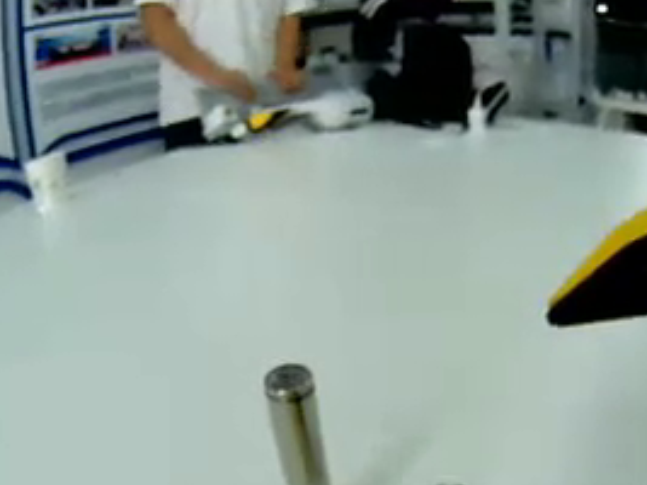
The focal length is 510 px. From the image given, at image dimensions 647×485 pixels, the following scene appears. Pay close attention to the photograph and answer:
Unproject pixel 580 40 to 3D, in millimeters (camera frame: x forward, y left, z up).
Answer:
(2895, -1565, 1423)

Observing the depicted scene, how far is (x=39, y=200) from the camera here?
0.73m

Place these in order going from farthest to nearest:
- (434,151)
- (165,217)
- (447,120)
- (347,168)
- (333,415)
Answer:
1. (447,120)
2. (434,151)
3. (347,168)
4. (165,217)
5. (333,415)

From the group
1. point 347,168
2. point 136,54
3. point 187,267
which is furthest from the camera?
point 136,54

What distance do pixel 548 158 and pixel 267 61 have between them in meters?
1.03

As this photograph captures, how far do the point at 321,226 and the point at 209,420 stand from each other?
25.7 cm

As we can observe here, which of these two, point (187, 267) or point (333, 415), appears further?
point (187, 267)

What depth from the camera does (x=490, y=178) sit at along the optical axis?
1.938 ft

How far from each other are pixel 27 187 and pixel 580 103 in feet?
10.36

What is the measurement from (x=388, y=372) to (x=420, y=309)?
0.06m

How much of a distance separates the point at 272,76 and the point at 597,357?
1469 millimetres

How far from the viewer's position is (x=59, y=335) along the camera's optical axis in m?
0.29

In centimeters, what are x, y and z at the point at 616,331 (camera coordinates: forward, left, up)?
(22.9, -14.9, -4.0)

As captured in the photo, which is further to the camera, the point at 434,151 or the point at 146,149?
the point at 146,149

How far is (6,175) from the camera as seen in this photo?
1.83 m

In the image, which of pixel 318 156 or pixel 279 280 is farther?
pixel 318 156

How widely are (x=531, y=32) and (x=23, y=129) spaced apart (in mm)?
2627

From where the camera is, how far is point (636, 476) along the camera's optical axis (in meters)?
0.14

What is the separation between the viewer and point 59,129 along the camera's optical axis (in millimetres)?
1993

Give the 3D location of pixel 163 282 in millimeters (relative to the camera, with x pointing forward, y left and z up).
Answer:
(352, 113, -24)

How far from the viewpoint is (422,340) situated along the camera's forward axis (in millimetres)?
237

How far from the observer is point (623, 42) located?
4126mm

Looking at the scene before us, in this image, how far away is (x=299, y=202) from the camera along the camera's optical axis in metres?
0.53
